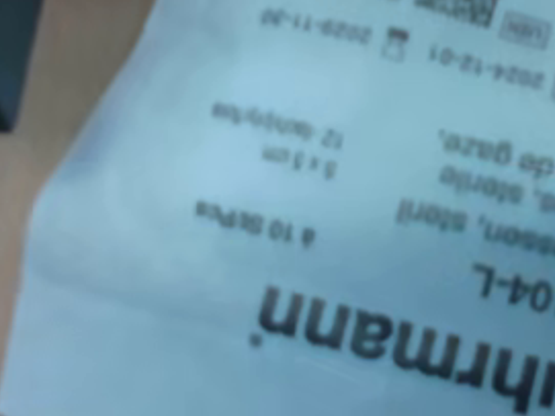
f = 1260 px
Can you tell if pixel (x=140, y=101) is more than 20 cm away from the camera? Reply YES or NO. NO
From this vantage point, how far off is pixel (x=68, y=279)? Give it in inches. ~5.0 in
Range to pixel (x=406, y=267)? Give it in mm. ~117 mm
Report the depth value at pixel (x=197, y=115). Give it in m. ~0.125 m
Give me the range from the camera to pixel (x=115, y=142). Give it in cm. ~12.8 cm
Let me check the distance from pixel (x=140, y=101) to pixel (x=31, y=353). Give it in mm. ~27 mm
